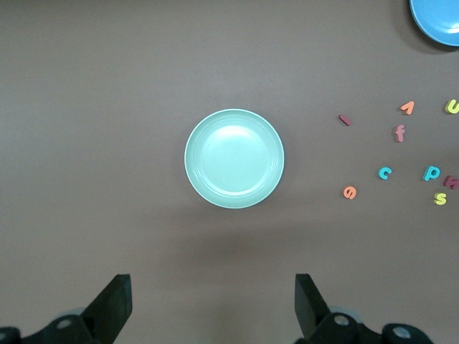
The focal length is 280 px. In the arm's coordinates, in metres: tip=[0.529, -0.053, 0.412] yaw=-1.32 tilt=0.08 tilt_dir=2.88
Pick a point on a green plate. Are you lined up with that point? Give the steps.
Green plate: pixel (234, 150)
Spot straight below the gripper: (235, 173)
Gap right in the image: about 0.001 m
Gap up in the image: about 0.047 m
Image right, in the arm's axes = (cos(yaw), sin(yaw)) = (cos(-1.32), sin(-1.32)) = (0.248, -0.969)
Image up, in the arm's axes = (-sin(yaw), cos(yaw)) = (0.969, 0.248)
Move = gap right * image right + gap up * image up = 0.001 * (0.248, -0.969) + 0.047 * (0.969, 0.248) = (0.046, 0.011) m
Goal = tip + move = (0.529, -0.053) + (0.046, 0.011) = (0.575, -0.042) m
Distance to move = sqrt(0.046^2 + 0.011^2) = 0.047 m
Lined up (within 0.02 m)? 0.047 >= 0.02, so no
